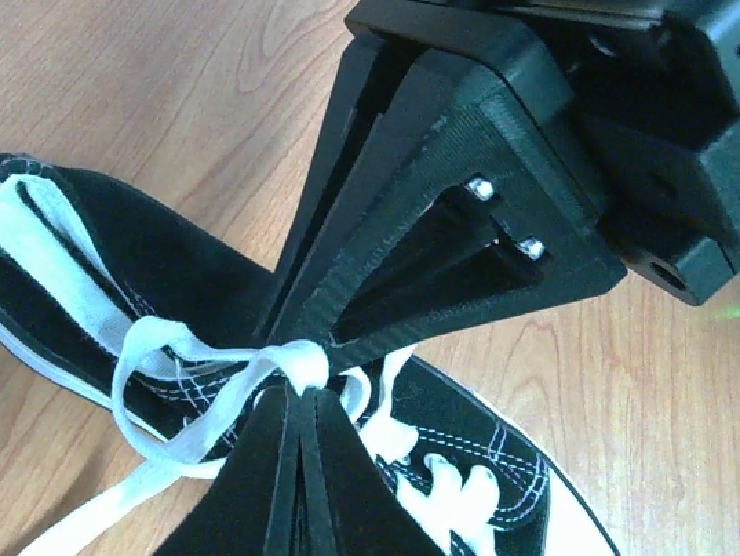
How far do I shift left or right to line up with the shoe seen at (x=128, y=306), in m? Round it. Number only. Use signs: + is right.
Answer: -0.05
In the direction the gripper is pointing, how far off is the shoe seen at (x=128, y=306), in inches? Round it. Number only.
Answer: 2
